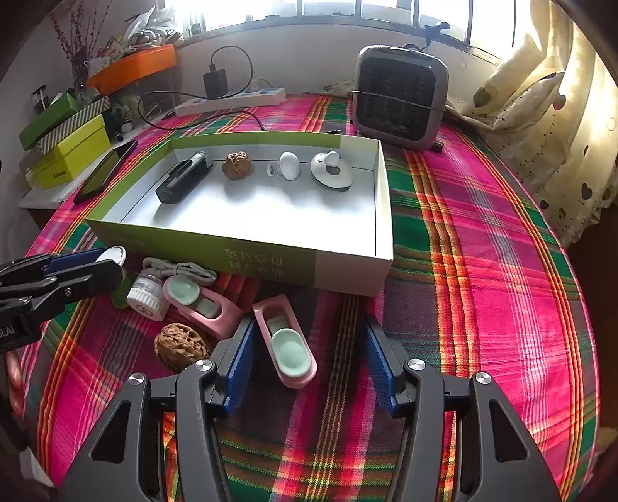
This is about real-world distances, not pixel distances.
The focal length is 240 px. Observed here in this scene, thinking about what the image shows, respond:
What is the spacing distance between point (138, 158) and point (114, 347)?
31.4 centimetres

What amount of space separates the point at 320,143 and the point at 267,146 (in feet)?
0.177

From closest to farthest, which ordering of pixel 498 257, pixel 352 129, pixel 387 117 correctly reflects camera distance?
pixel 498 257 < pixel 387 117 < pixel 352 129

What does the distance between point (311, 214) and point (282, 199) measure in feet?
0.102

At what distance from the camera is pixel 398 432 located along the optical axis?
3.43 inches

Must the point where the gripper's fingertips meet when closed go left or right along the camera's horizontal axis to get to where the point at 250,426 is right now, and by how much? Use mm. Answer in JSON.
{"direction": "left", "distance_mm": 28}

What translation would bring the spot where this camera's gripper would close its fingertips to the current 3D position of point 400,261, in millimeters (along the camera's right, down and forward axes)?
(62, -35, 24)

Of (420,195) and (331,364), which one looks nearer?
(331,364)

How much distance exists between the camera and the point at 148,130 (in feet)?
1.311

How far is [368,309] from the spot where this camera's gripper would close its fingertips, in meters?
0.035

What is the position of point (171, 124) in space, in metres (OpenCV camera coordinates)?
(-0.289, -0.287, 0.388)

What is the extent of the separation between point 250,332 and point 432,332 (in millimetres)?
100

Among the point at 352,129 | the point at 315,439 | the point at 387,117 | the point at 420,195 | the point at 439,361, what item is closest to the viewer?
the point at 315,439

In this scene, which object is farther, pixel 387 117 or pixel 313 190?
pixel 387 117

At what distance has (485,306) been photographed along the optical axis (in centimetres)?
12.7

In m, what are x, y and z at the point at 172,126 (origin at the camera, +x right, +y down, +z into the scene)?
(-0.277, -0.274, 0.378)

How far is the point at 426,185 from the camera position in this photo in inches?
8.33

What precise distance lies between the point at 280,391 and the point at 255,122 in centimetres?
36.7

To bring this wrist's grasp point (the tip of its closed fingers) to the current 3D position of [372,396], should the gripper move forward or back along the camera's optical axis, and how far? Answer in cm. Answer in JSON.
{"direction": "back", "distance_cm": 2.8}

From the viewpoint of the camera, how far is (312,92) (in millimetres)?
461

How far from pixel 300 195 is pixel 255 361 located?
136mm

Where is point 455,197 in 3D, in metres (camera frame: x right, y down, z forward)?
(0.151, -0.063, 0.203)

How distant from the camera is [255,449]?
84 mm

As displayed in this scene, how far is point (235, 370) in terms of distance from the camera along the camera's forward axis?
77 millimetres

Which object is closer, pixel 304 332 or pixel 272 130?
pixel 304 332

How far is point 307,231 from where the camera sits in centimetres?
16.8

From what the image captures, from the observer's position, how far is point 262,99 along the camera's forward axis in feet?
1.266
